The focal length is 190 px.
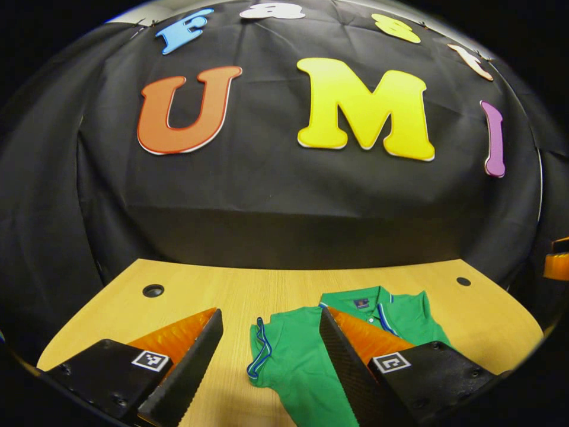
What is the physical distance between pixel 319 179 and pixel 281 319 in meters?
0.31

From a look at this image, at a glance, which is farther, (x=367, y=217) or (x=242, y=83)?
(x=367, y=217)

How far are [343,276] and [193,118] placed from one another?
53.8 centimetres

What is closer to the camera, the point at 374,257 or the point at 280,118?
the point at 280,118

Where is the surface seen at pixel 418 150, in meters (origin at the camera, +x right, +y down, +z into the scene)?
(0.345, -0.180, 0.372)

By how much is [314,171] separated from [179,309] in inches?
16.11

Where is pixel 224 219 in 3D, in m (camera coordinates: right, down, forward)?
(-0.131, 0.014, 0.398)

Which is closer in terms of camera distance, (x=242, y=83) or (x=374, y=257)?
(x=242, y=83)

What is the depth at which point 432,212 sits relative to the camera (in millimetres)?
439

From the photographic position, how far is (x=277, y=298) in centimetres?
33.5

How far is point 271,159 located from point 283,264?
11.03 inches

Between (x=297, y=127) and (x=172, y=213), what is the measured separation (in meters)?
0.35

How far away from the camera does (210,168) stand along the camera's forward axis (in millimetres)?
359

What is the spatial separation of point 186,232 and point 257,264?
0.19 m

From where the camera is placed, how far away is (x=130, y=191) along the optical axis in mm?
353

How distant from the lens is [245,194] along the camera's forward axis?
0.38 m

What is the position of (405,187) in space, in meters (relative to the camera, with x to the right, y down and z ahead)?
(0.303, -0.073, 0.403)

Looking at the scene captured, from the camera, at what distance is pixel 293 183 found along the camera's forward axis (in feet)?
1.26

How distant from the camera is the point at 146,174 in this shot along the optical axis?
0.35 m

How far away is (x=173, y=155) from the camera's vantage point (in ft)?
1.12

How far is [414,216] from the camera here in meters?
0.44
